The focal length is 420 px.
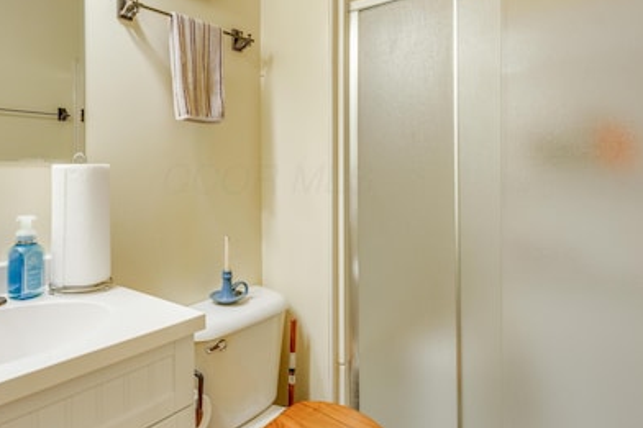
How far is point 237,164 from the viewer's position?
151 centimetres

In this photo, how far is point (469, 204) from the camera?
1371mm

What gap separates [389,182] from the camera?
59.2 inches

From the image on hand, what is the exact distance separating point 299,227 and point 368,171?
0.32m

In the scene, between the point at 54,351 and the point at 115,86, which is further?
the point at 115,86

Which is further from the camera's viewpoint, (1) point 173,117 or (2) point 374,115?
(2) point 374,115

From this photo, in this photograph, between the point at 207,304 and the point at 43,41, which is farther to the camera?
the point at 207,304

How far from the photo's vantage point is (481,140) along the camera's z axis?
133 cm

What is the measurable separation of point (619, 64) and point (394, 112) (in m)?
0.60

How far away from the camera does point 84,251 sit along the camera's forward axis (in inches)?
36.2

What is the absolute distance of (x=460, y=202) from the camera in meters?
1.38

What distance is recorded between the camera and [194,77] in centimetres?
121

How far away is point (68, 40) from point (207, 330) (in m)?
0.85

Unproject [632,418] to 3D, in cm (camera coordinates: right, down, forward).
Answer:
(79, 52, 126)

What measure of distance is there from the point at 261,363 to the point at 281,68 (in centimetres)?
105

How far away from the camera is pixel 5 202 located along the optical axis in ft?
2.91

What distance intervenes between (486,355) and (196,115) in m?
1.15

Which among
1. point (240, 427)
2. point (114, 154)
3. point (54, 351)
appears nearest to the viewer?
point (54, 351)

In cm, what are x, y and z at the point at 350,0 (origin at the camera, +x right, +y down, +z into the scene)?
(10, -78, 148)

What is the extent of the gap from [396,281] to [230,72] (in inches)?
37.4

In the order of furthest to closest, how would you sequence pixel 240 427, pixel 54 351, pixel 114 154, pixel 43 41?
pixel 240 427 → pixel 114 154 → pixel 43 41 → pixel 54 351

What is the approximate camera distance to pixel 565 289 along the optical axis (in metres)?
1.28

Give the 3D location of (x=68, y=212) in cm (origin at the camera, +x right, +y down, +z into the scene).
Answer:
(-59, 0, 91)
